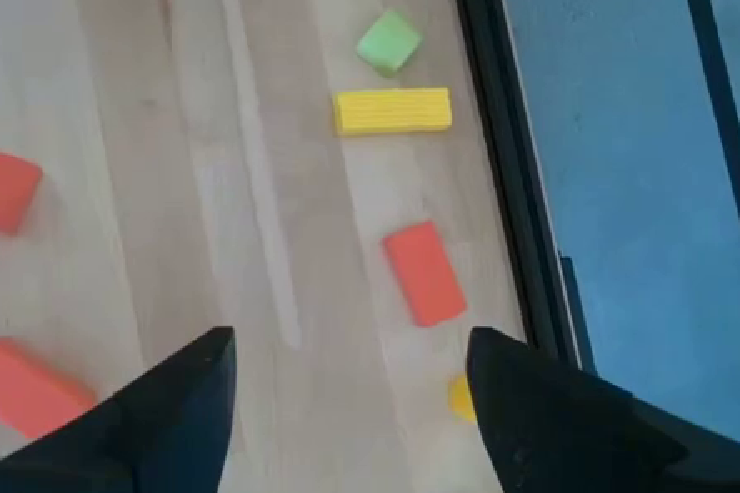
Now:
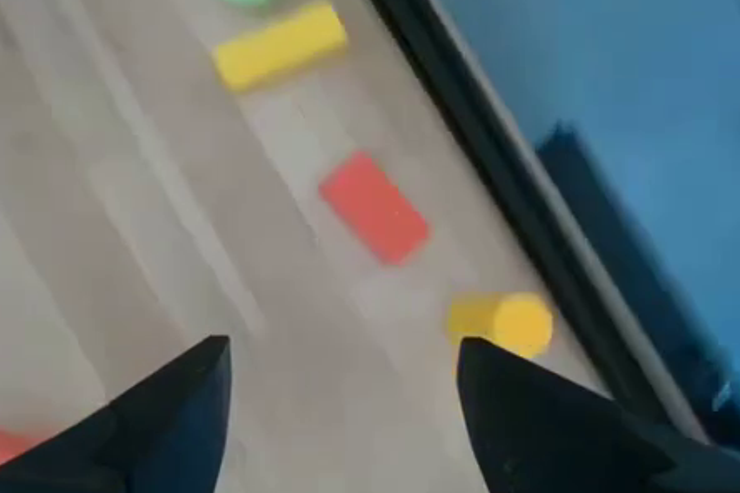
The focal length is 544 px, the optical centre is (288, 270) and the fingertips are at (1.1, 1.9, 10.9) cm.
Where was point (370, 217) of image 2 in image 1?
[420, 280]
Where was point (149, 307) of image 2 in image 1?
[204, 288]
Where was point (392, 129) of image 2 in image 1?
[461, 213]
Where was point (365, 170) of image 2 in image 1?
[428, 239]
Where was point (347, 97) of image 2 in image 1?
[432, 172]
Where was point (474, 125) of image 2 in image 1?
[527, 229]
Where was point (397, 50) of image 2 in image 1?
[484, 150]
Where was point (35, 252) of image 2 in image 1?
[123, 203]
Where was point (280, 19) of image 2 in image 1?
[402, 86]
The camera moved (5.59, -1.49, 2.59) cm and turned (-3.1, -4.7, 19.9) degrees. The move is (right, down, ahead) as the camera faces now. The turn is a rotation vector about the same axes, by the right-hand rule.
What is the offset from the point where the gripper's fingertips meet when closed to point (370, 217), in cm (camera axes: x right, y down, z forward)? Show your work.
In image 1: (420, 280)
Lens distortion: small
Without the rotation = (420, 280) rotated by (3.1, 4.7, -19.9) degrees = (458, 196)
Shift in x = 458 - 370 = 88 px
Pixels from centre = 458 - 288 = 170 px
Depth = (focal length × move right - pixels from centre × move ahead) / shift = (544 × 5.59 - 170 × 2.59) / 88 = (3040.96 - 440.3) / 88 = 2600.66 / 88 = 29.6 cm
Right of the camera = (x - centre x) × depth / focal length = (370 - 288) × 29.6 / 544 = 4.5 cm
Down from the camera = (y - centre y) × depth / focal length = (217 - 270) × 29.6 / 544 = -2.9 cm
From the fingertips = (right, down, depth) - fingertips = (4.5, -2.9, 29.6) - (1.1, 1.9, 10.9) = (3.4, -4.8, 18.7) cm
Between the fingers? no
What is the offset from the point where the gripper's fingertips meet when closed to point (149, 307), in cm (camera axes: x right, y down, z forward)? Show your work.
In image 1: (204, 288)
Lens distortion: small
Without the rotation = (204, 288) rotated by (3.1, 4.7, -19.9) degrees = (254, 279)
Shift in x = 254 - 149 = 105 px
Pixels from centre = 254 - 288 = -34 px
Depth = (focal length × move right - pixels from centre × move ahead) / shift = (544 × 5.59 - (-34) × 2.59) / 105 = (3040.96 - (-88.06)) / 105 = 3129.02 / 105 = 29.8 cm
Right of the camera = (x - centre x) × depth / focal length = (149 - 288) × 29.8 / 544 = -7.6 cm
Down from the camera = (y - centre y) × depth / focal length = (307 - 270) × 29.8 / 544 = 2.0 cm
From the fingertips = (right, down, depth) - fingertips = (-7.6, 2.0, 29.8) - (1.1, 1.9, 10.9) = (-8.7, 0.1, 18.9) cm
Between the fingers? no
